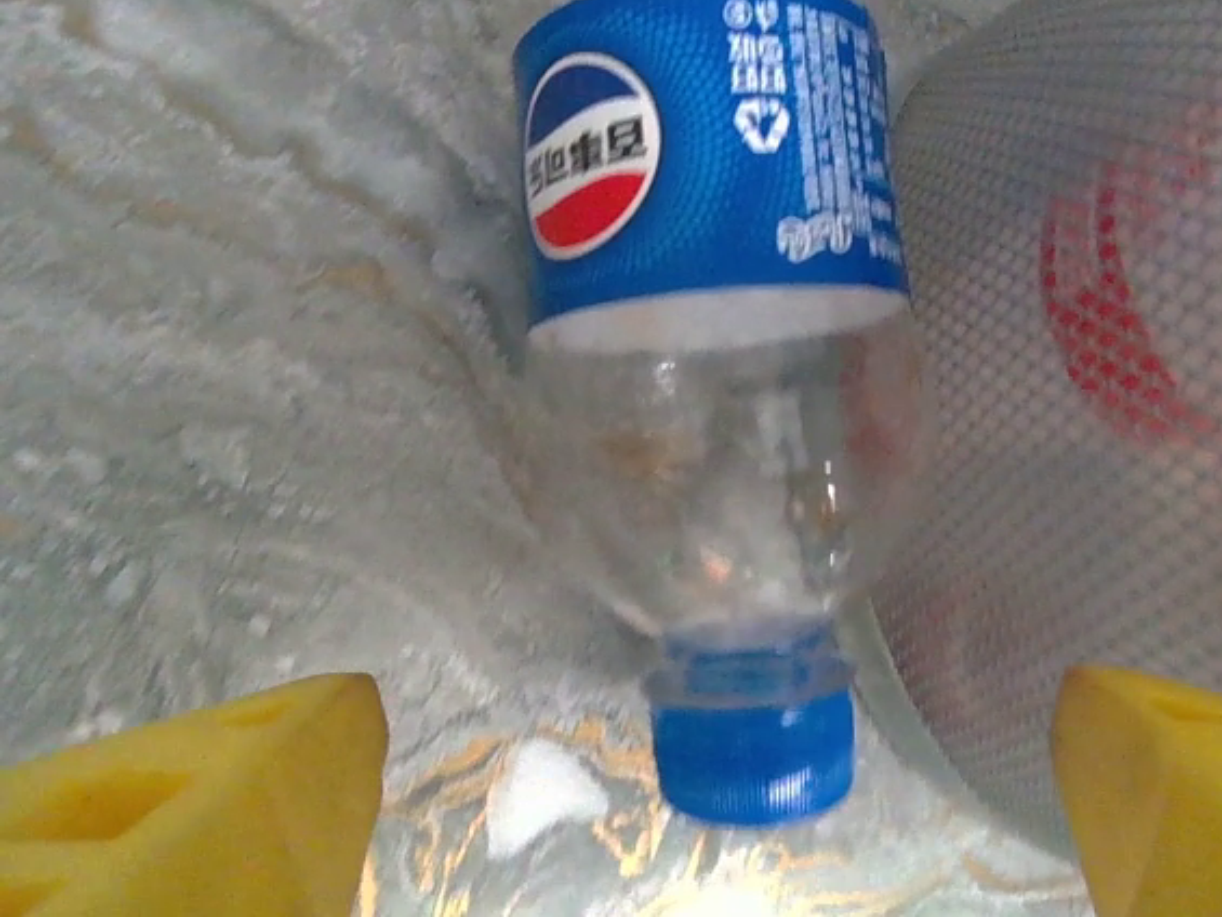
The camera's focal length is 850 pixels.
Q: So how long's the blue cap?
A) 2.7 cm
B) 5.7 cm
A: A) 2.7 cm
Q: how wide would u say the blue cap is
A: 1.5 cm
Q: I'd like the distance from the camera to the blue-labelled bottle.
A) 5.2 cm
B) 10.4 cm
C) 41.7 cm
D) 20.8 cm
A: B) 10.4 cm
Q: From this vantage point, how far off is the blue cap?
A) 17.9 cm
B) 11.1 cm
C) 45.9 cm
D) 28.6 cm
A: B) 11.1 cm
